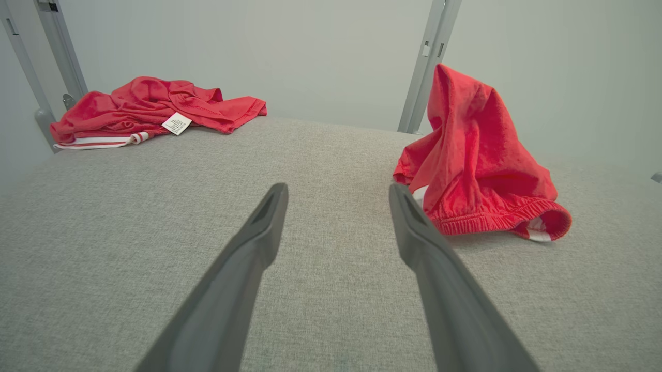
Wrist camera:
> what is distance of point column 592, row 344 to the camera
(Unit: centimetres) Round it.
roughly 18 cm
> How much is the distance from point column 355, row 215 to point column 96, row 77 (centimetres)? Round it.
roughly 92 cm
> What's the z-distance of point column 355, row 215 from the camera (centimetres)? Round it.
roughly 26 cm
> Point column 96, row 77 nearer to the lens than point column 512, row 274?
nope
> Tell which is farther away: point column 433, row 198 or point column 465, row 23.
point column 465, row 23
